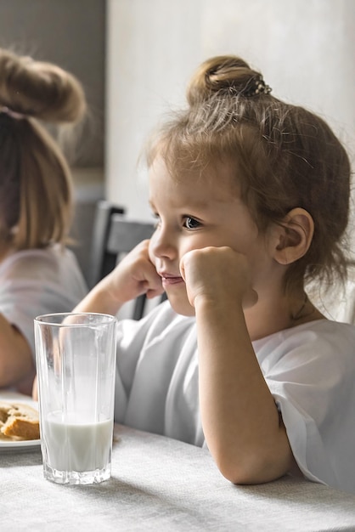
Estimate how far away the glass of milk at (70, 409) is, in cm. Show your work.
Edge pixels: (74, 313), (74, 485)
Physical size ≈ 14.9 cm
Size in pixels = 485 - 313 = 172 px
Focal length ≈ 1210 px
Depth = focal length × physical size / size in pixels = 1210 × 14.9 / 172 = 104.8 cm
